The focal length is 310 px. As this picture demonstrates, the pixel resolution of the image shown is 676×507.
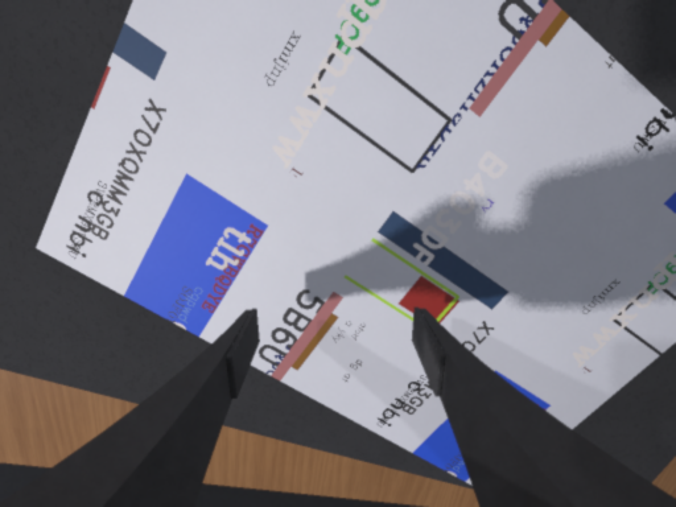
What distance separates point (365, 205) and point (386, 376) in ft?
0.32

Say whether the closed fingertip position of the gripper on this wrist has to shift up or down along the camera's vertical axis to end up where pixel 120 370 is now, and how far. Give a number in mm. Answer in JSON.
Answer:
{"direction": "down", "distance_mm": 35}

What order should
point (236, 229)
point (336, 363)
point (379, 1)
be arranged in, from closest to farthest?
point (379, 1)
point (236, 229)
point (336, 363)

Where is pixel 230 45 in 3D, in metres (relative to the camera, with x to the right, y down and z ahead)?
(-0.043, -0.083, 0.125)

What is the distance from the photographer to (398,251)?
0.497 ft

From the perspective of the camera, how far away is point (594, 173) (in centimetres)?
13.9

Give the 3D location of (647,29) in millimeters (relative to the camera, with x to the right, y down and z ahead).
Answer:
(121, -87, 123)

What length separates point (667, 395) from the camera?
0.581 feet

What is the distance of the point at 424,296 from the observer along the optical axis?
0.521 ft

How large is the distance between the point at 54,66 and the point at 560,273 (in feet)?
0.79

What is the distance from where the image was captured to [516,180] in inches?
5.54

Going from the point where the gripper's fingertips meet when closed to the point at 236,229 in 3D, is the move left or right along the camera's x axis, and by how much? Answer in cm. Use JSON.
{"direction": "left", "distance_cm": 4.7}

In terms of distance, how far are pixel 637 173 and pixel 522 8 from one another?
0.09 meters

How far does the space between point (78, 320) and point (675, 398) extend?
330 millimetres

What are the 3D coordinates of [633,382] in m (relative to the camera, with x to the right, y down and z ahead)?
(0.163, 0.071, 0.174)

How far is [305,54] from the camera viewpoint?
12.6 centimetres

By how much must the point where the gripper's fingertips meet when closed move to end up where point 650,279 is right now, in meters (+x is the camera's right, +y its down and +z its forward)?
(0.155, -0.018, 0.021)

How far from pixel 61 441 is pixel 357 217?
225mm

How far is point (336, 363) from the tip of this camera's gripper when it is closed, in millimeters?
48

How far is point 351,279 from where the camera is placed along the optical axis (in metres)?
0.16

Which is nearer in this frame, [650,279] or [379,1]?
[379,1]

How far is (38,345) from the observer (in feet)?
0.56

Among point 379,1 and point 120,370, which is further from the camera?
point 120,370

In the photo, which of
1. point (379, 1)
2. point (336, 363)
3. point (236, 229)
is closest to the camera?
point (379, 1)

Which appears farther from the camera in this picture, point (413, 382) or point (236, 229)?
point (413, 382)

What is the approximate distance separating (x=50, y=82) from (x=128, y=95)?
32 mm

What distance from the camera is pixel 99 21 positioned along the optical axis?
0.405ft
